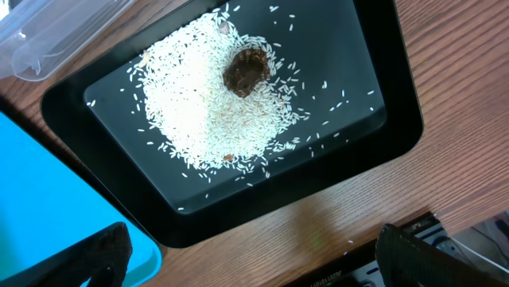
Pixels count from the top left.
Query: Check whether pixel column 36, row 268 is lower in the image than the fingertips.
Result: Yes.
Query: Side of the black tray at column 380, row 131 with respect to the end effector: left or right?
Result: Right, as far as I can tell.
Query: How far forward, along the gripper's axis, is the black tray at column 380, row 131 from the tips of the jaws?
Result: 167 mm more.
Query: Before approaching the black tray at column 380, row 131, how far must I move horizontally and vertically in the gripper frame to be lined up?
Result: It's 127 mm right and 25 mm down.
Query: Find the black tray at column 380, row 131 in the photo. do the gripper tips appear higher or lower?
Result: The gripper tips are lower in the photo.
